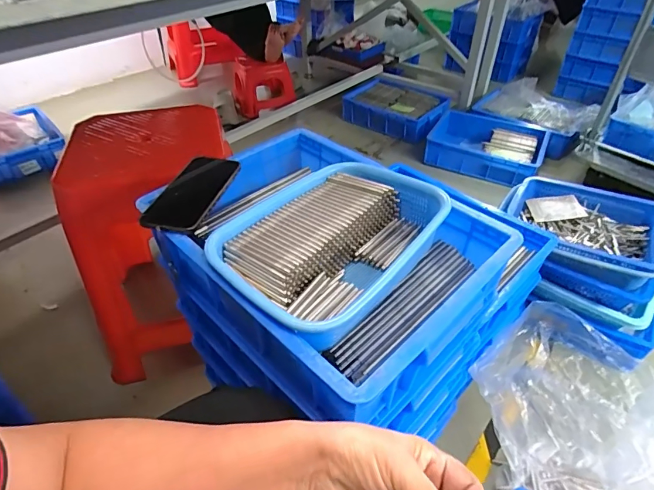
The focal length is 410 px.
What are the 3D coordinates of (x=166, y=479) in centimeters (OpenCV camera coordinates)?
(-11.2, 16.3, 28.1)

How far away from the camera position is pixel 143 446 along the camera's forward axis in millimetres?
296

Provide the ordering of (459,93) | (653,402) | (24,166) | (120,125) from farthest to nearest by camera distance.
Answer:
(459,93)
(24,166)
(120,125)
(653,402)

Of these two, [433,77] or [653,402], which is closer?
[653,402]

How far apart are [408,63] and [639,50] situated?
1.235 m

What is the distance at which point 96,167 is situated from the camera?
681 millimetres

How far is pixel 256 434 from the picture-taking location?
305mm

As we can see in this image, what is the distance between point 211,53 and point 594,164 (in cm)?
180.9

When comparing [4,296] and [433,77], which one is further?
[433,77]

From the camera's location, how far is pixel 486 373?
2.660 feet

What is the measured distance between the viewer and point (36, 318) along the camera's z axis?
3.349 feet

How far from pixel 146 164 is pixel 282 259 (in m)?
0.400

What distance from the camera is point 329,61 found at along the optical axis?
220.9cm

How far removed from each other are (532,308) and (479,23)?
4.293 ft

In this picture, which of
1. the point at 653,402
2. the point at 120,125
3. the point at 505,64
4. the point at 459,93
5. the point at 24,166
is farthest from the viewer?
the point at 505,64

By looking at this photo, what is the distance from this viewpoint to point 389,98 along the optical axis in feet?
6.231

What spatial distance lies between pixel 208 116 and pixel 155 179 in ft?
0.748

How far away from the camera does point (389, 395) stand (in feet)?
1.402

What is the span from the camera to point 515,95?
1772 mm

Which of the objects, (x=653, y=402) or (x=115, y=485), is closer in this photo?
(x=115, y=485)

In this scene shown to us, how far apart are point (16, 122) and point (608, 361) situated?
6.244 ft

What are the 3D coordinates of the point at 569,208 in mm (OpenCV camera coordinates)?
(565, -85, 945)

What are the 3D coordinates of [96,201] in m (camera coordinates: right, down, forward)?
(-0.358, -0.068, 0.631)
